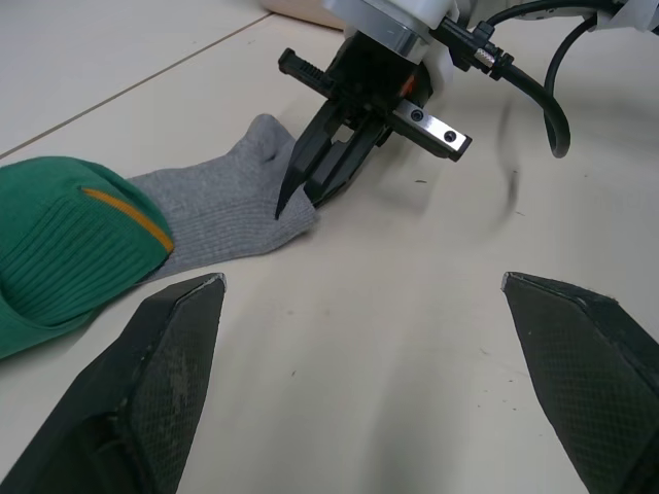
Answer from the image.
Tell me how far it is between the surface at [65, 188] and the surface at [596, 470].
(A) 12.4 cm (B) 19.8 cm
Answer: (B) 19.8 cm
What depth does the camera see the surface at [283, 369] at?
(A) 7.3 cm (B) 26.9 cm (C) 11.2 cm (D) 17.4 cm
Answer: (D) 17.4 cm
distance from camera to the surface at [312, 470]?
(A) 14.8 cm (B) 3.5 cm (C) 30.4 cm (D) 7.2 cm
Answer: (A) 14.8 cm
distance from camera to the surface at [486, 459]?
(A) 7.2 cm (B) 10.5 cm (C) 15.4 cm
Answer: (C) 15.4 cm
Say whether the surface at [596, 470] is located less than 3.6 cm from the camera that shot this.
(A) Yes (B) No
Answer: (B) No
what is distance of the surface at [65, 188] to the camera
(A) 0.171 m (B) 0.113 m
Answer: (A) 0.171 m
